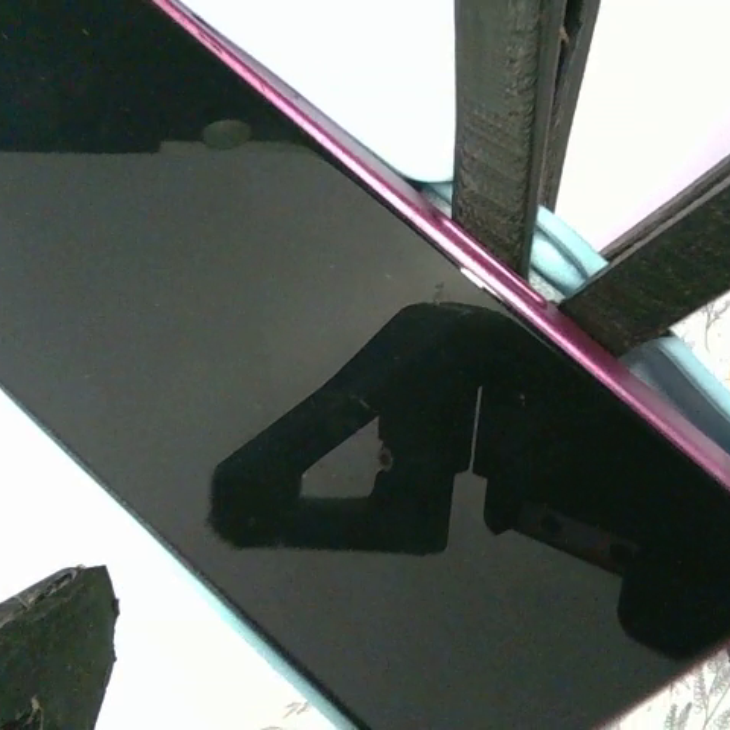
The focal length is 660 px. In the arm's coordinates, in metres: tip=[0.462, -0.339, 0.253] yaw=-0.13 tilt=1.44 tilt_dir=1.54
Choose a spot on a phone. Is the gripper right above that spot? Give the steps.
Phone: at (463, 523)
Where the gripper would land: (418, 601)
Offset right in the picture ≈ 0.014 m
Offset up in the picture ≈ 0.002 m
Picture right, in the arm's axes = (cos(yaw), sin(yaw)) = (cos(-0.13), sin(-0.13)) = (0.992, -0.130)
Picture up, in the arm's axes = (-sin(yaw), cos(yaw)) = (0.130, 0.992)
Move = offset right * picture right + offset up * picture up = 0.014 * (0.992, -0.130) + 0.002 * (0.130, 0.992) = (0.014, 0.000) m
Target = tip + move = (0.462, -0.339) + (0.014, 0.000) = (0.476, -0.339) m
Distance to move = sqrt(0.014^2 + 0.000^2) = 0.014 m
Lined up (within 0.02 m)? 0.014 < 0.02, so yes
